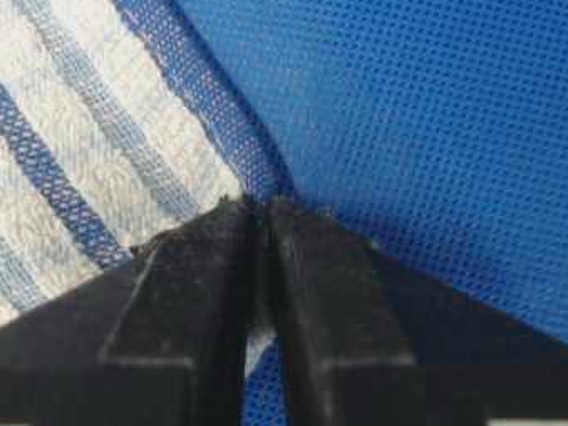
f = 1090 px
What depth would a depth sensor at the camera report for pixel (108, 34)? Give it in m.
0.170
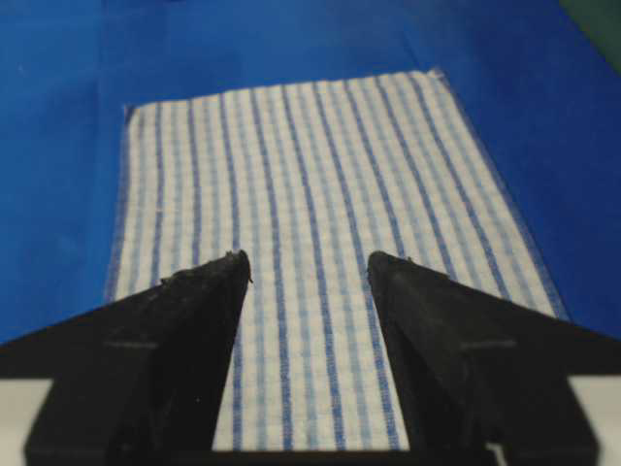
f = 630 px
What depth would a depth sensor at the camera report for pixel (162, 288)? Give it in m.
0.114
